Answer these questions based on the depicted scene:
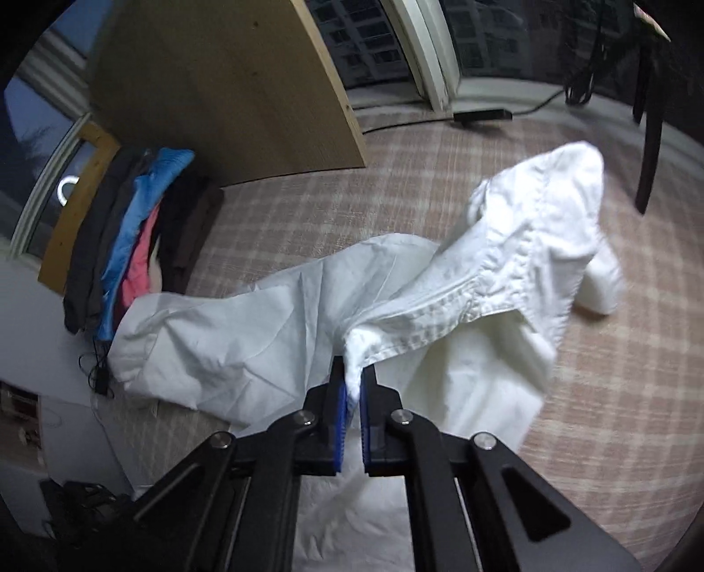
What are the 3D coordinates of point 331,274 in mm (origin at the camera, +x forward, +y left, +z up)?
(209, 16, 17)

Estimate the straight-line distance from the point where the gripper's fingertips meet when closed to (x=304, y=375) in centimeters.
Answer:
9.0

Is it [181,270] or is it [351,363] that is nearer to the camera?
[351,363]

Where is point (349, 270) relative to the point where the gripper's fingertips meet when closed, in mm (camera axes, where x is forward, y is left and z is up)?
(77, 3, 56)

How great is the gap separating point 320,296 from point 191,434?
23.7 cm

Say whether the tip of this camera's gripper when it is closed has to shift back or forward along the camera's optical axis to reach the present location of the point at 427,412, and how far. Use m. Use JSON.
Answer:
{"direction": "forward", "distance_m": 0.034}

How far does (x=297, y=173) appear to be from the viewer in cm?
32.6

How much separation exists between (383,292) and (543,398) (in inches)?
5.37

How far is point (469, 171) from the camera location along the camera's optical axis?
0.215 metres

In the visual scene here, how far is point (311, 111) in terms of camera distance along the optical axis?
23.3 centimetres

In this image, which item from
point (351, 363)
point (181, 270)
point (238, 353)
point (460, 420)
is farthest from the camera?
point (181, 270)

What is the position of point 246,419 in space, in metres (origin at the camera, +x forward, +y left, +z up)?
(0.209, 0.094, -0.110)

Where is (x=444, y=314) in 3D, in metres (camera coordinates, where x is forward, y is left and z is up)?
(0.120, -0.043, -0.009)

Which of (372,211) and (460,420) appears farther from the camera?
(372,211)

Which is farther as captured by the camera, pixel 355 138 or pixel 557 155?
pixel 355 138

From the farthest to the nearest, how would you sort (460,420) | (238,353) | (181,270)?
(181,270)
(238,353)
(460,420)

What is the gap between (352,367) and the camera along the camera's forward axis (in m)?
0.106

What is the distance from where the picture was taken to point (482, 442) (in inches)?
2.39

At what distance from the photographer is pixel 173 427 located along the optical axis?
0.268 m

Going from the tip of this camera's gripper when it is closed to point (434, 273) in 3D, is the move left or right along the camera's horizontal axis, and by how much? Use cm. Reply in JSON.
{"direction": "right", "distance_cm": 3.9}

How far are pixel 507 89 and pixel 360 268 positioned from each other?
28.8 cm

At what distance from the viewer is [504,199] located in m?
0.131

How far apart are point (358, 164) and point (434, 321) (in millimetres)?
227

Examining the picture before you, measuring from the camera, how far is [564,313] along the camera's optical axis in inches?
5.46

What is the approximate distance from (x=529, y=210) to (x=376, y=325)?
0.375 feet

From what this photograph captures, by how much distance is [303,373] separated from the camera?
20.7cm

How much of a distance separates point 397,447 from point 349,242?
0.652ft
